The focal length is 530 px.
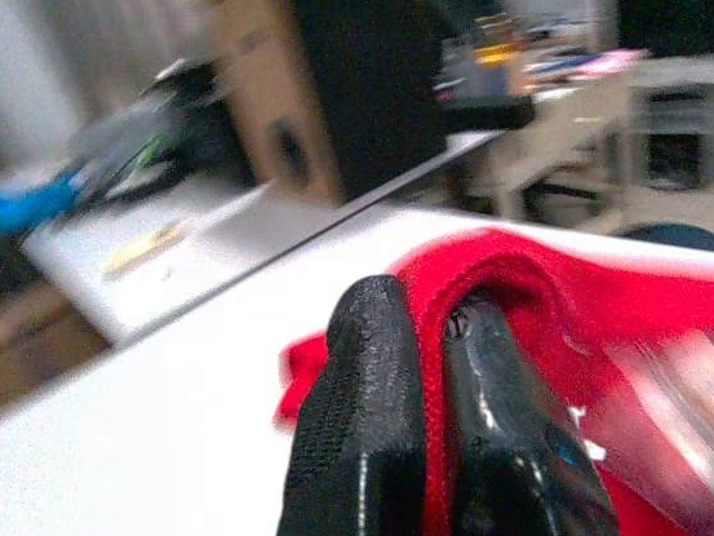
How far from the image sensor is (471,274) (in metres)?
0.081

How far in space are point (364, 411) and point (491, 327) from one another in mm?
22

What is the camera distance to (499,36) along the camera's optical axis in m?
0.962

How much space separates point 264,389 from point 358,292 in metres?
0.380

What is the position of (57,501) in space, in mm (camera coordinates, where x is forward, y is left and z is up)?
(387, 216, -169)

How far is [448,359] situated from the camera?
69 millimetres

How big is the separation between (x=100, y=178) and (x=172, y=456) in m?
0.970

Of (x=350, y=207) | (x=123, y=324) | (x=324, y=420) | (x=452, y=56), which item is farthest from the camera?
(x=452, y=56)

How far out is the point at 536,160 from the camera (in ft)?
3.242

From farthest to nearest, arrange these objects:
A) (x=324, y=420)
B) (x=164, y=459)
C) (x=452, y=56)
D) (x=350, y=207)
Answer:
(x=452, y=56), (x=350, y=207), (x=164, y=459), (x=324, y=420)

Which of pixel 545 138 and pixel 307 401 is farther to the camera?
pixel 545 138

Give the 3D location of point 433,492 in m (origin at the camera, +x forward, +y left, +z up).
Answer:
(0.068, -0.010, -0.029)

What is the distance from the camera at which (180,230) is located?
0.828 m

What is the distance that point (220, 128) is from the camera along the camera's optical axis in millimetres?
896

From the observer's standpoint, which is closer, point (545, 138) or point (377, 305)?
point (377, 305)

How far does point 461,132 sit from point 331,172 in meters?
0.318

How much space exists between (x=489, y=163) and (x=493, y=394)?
923 millimetres

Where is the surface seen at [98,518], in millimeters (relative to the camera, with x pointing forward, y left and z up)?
(360, 174, -169)

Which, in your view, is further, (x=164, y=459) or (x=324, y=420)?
(x=164, y=459)

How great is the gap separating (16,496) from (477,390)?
0.463m

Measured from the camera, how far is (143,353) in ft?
1.797

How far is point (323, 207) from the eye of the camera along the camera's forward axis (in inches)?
30.85

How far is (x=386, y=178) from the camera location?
79.3 cm
